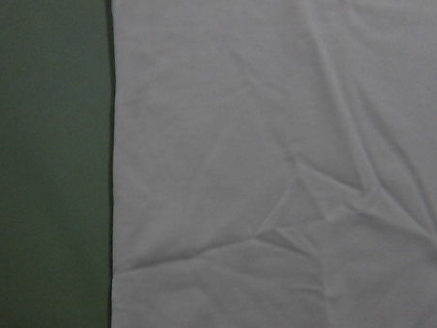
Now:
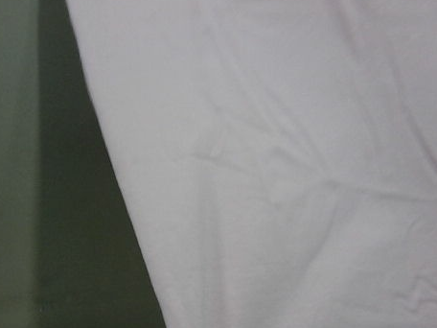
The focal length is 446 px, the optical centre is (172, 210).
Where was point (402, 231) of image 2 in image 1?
out of view
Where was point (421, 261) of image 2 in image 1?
out of view
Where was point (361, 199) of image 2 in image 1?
out of view
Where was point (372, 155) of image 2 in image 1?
out of view
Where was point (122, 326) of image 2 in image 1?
out of view
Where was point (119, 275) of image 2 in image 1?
out of view
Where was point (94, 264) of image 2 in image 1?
out of view
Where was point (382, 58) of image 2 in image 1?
out of view
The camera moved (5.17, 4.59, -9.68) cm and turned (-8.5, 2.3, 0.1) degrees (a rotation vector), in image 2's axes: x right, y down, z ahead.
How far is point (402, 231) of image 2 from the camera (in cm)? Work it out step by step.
In image 1: out of view, so can't triangulate
Estimated depth ~ 31.2 cm
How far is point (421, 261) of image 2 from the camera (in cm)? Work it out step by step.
In image 1: out of view, so can't triangulate
Estimated depth ~ 30.6 cm
